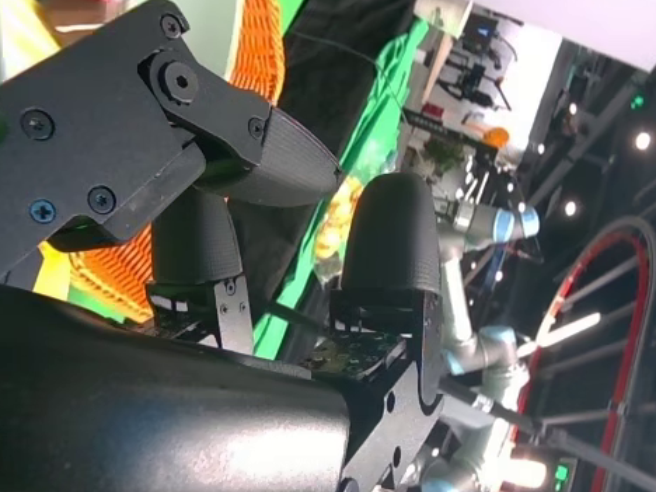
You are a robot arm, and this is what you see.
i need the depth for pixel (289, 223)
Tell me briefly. Depth: 3.3 feet.
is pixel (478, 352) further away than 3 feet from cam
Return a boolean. True
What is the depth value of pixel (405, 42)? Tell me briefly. 3.9 feet.
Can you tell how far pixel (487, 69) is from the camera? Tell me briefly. 18.7 feet.
